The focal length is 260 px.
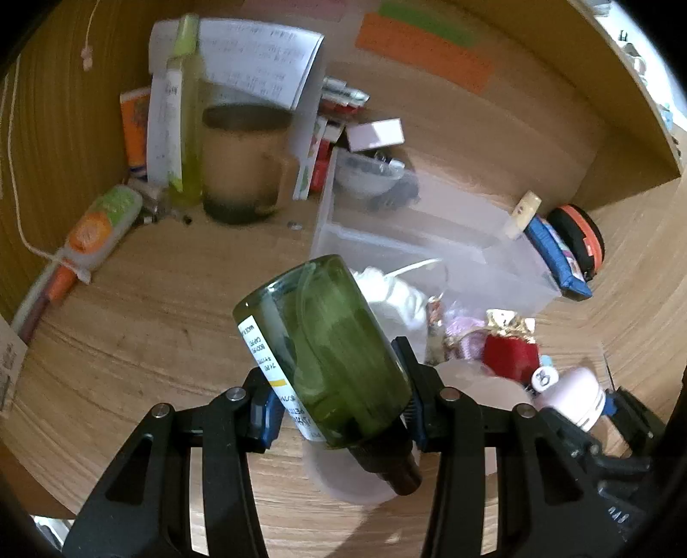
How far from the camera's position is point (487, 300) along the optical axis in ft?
0.71

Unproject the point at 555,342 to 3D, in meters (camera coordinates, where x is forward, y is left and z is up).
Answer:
(0.266, -0.289, -0.087)

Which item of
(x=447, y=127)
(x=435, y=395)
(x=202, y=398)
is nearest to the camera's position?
(x=435, y=395)

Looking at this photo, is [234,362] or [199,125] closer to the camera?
[234,362]

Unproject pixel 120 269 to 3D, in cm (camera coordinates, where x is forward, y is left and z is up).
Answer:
(17.8, 20.3, 0.8)

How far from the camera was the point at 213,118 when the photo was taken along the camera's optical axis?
0.18 meters

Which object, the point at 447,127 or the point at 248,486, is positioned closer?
the point at 248,486

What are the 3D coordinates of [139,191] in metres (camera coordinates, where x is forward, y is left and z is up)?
(0.228, 0.239, 0.102)

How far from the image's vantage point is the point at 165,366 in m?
0.14

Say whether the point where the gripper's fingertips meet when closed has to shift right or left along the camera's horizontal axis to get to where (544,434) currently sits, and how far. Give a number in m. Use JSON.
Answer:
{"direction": "right", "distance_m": 0.059}

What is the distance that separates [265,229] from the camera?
0.872 ft

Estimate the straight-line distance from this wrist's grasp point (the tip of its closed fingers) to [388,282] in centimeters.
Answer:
5.1

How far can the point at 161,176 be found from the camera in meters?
0.25

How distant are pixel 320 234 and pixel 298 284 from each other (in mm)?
99

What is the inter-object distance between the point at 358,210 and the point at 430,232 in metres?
0.10

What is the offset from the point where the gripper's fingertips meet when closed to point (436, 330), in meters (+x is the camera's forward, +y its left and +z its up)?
(0.080, -0.079, -0.010)

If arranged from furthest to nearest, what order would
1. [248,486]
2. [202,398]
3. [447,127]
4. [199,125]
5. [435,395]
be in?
1. [447,127]
2. [199,125]
3. [202,398]
4. [435,395]
5. [248,486]

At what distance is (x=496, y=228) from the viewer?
33.2 centimetres

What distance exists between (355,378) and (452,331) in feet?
0.53

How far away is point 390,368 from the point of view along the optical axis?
76mm

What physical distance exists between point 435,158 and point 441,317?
0.29 meters

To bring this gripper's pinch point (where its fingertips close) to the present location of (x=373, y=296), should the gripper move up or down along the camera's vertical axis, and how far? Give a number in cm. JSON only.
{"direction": "up", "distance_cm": 2.4}

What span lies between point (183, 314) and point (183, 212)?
0.438ft

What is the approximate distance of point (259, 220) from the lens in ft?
0.89

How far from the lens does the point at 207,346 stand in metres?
0.16

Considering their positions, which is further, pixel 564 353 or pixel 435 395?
pixel 564 353

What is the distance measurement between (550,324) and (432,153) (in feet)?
1.06
